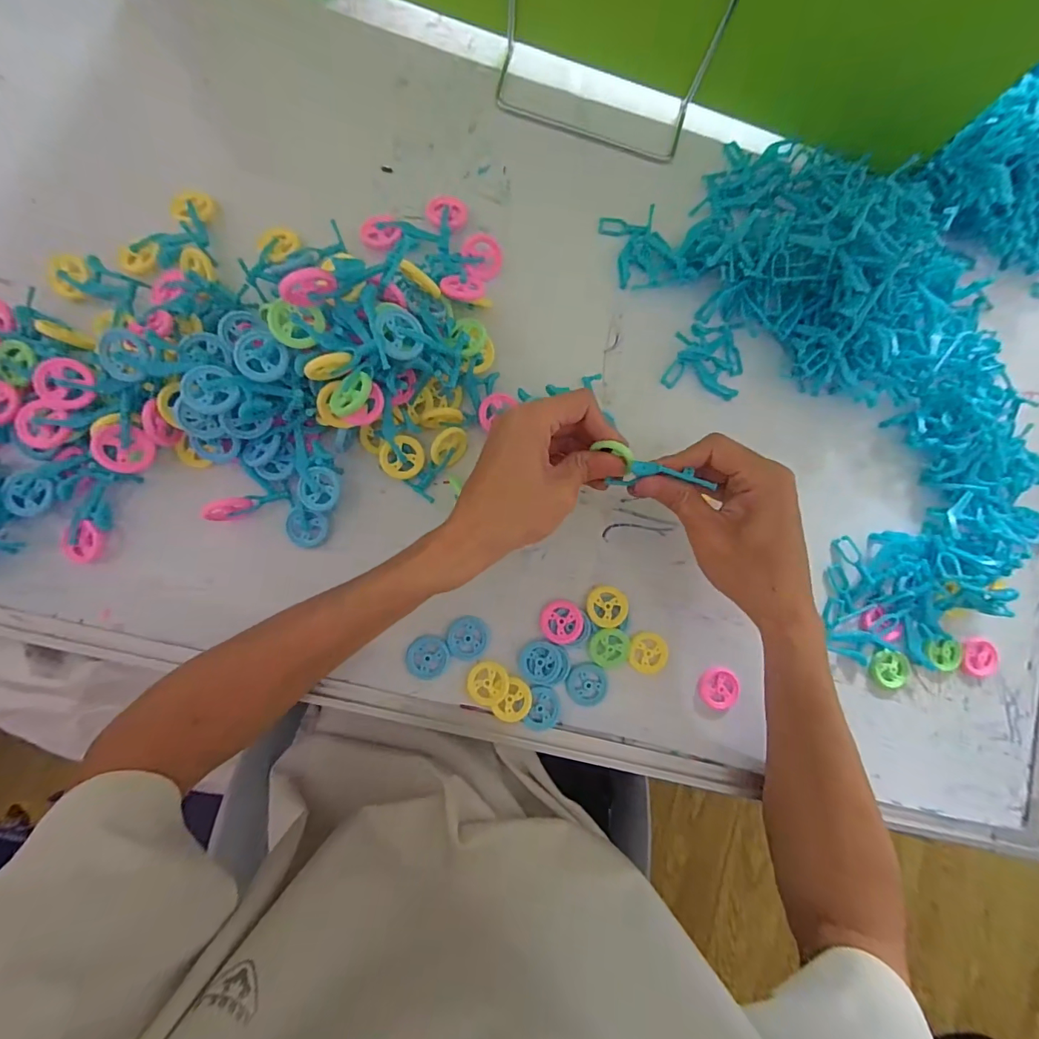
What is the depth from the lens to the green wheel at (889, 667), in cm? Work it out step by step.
Edges: (868, 670), (911, 670)
Actual size across the line of sight ≈ 3.3 cm
Size in the image = 911 - 868 = 43 px
Focal length ≈ 450 px
Distance from the camera = focal length * actual size / size in the image = 450 * 3.3 / 43 = 34.5 cm
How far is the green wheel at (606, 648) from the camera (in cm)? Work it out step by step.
Edges: (587, 648), (629, 648)
Actual size across the line of sight ≈ 3.0 cm
Size in the image = 629 - 587 = 42 px
Distance from the camera = focal length * actual size / size in the image = 450 * 3.0 / 42 = 32.1 cm
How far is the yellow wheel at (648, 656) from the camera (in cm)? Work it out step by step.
Edges: (647, 631), (647, 675)
Actual size across the line of sight ≈ 3.2 cm
Size in the image = 675 - 631 = 44 px
Distance from the camera = focal length * actual size / size in the image = 450 * 3.2 / 44 = 32.7 cm
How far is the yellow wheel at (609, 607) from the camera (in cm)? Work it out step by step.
Edges: (607, 585), (607, 629)
Actual size across the line of sight ≈ 3.2 cm
Size in the image = 629 - 585 = 44 px
Distance from the camera = focal length * actual size / size in the image = 450 * 3.2 / 44 = 32.7 cm
